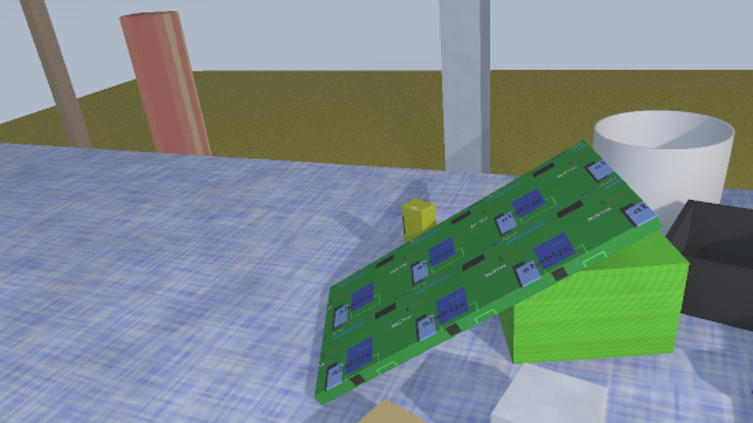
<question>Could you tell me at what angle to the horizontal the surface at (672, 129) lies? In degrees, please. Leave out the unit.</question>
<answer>90</answer>
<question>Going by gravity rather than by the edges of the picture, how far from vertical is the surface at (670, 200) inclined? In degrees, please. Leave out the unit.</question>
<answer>1</answer>
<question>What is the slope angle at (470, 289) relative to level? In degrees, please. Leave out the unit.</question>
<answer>29</answer>
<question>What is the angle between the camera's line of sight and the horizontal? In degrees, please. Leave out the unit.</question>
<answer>24</answer>
